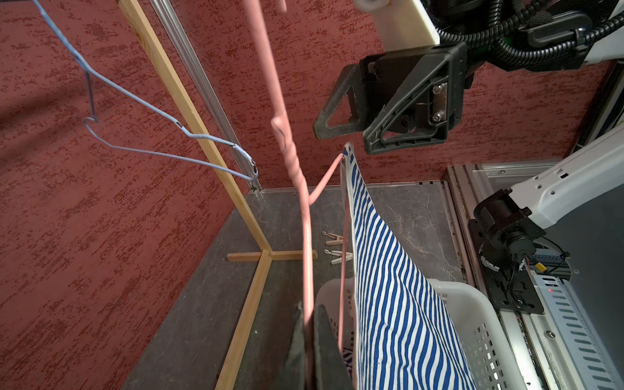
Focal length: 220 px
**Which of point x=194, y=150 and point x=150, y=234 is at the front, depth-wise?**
Depth-wise, of point x=194, y=150 and point x=150, y=234, the nearer is point x=150, y=234.

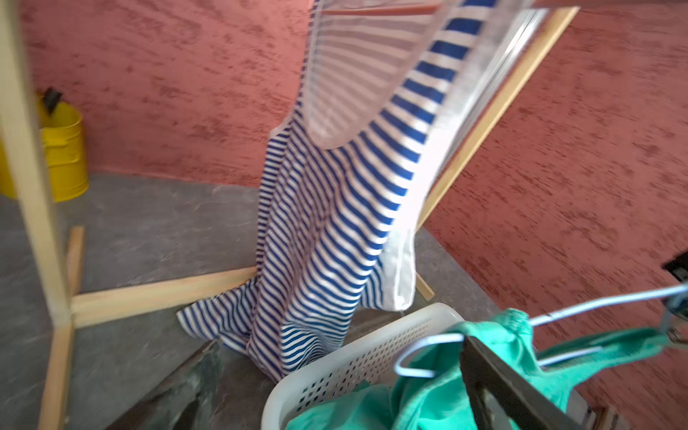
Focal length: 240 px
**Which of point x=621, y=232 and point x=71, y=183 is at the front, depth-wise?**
Depth-wise, of point x=621, y=232 and point x=71, y=183, the nearer is point x=71, y=183.

